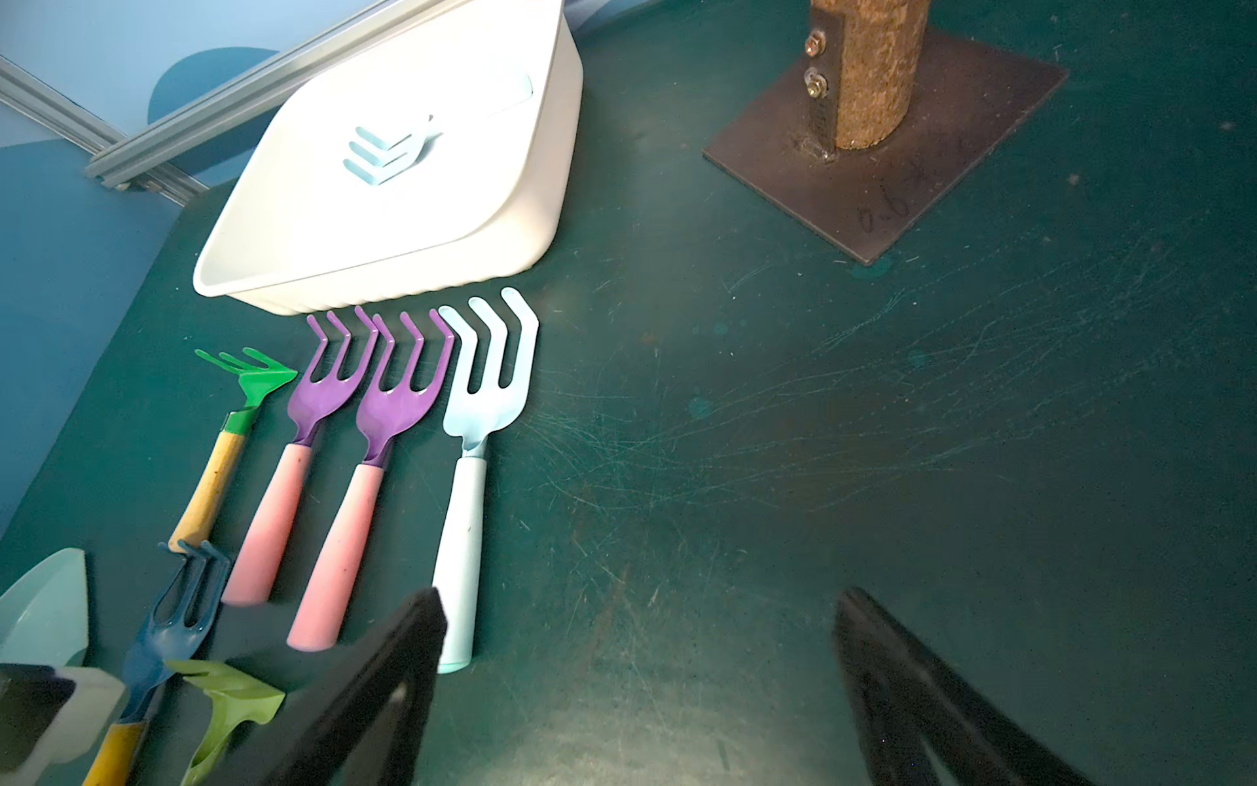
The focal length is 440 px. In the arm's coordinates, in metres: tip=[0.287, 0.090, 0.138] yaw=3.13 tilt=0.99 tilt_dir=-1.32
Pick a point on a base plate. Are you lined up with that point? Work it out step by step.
Base plate: pixel (861, 194)
Spot straight below the gripper: (731, 624)
Gap right in the image: about 0.099 m
Gap up in the image: about 0.212 m
Image right, in the arm's axes = (cos(yaw), sin(yaw)) = (cos(3.13), sin(3.13)) = (-1.000, 0.012)
Image up, in the arm's axes = (-sin(yaw), cos(yaw)) = (-0.012, -1.000)
Move = gap right * image right + gap up * image up = 0.099 * (-1.000, 0.012) + 0.212 * (-0.012, -1.000) = (-0.102, -0.211) m
Target = tip + move = (0.287, 0.090) + (-0.102, -0.211) = (0.185, -0.121) m
Length of the move = sqrt((-0.102)^2 + (-0.211)^2) = 0.234 m
Lined up (within 0.02 m)? 0.234 >= 0.02, so no
